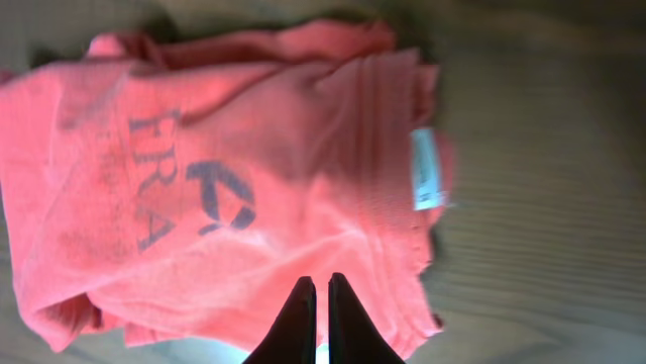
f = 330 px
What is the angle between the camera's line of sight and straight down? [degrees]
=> 13
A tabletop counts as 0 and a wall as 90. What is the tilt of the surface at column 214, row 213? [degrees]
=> 8
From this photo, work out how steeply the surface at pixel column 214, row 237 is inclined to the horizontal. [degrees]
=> 30
